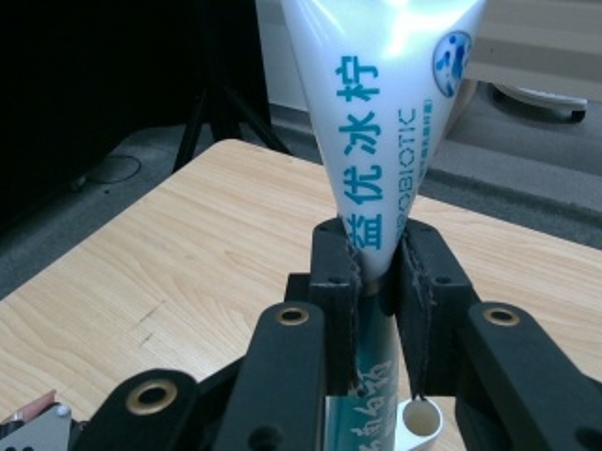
Along the camera's viewing axis, point (572,57) is 1.061 m out.
Along the camera's viewing axis, the tube at (380,141) is 0.072 m out.
Along the camera's viewing axis, point (174,292) is 0.418 m out.
Along the camera's viewing axis, point (8,230) is 1.429 m out.
Along the camera's viewing axis, point (397,209) is 0.081 m out.
Along the camera's viewing axis, point (499,72) is 1.199 m out.
Of the two, point (151,299) and point (307,175), the farther is point (307,175).
